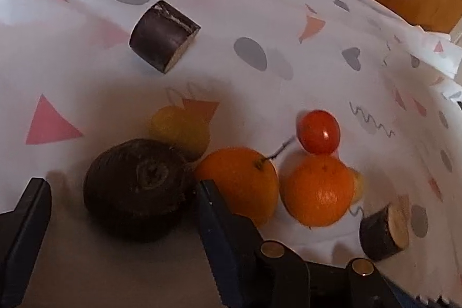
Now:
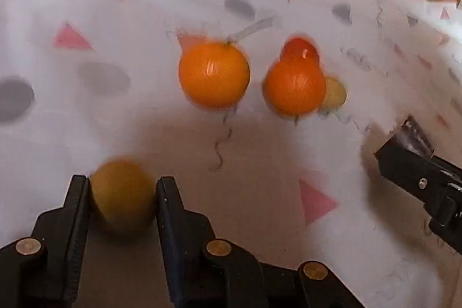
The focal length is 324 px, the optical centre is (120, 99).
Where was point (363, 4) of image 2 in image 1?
[372, 45]
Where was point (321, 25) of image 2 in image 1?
[331, 74]
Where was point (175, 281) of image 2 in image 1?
on the gripper
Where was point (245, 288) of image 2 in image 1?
on the gripper
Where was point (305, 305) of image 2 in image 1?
on the gripper
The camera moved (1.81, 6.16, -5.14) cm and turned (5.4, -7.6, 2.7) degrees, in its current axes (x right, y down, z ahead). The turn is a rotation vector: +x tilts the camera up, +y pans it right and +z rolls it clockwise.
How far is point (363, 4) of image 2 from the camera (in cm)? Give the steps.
In image 1: (372, 45)
Lens distortion: too large to triangulate
Depth ≈ 28.0 cm
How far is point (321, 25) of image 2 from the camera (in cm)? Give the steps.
In image 1: (331, 74)
Lens distortion: too large to triangulate
Depth ≈ 27.0 cm
